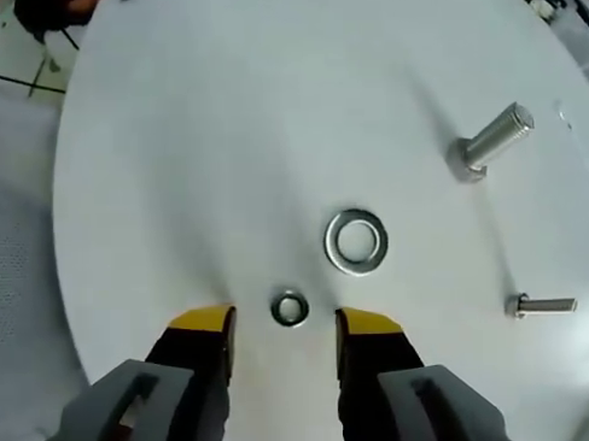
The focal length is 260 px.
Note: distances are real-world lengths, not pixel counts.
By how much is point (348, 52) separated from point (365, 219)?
0.447ft

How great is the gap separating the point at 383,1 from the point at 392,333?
12.28 inches

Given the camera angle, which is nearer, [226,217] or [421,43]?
[226,217]

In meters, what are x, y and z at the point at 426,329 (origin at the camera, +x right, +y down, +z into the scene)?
(0.080, 0.067, 0.130)

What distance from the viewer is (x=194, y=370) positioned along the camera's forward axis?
0.07m

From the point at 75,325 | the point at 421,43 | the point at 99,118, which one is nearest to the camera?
the point at 75,325

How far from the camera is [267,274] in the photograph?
13.3 cm

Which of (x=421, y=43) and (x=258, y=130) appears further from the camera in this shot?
(x=421, y=43)

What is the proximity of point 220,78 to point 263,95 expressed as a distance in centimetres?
3.8

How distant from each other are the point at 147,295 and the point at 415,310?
155 millimetres

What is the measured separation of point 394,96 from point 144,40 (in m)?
0.23

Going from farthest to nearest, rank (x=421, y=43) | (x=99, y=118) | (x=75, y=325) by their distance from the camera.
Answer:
(x=421, y=43)
(x=99, y=118)
(x=75, y=325)

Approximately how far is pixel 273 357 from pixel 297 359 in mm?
13

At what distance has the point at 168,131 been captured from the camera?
14.9 centimetres

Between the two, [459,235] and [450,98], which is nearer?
[459,235]

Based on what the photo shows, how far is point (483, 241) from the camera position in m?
0.14

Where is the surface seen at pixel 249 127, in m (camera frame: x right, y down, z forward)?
(-0.028, -0.058, 0.151)

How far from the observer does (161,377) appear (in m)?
0.06

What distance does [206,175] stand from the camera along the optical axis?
0.470 feet

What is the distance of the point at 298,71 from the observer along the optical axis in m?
0.16

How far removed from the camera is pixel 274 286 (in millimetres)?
132

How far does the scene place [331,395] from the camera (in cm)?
12.0

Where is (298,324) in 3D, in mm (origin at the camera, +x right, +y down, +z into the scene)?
(3, 56, 128)
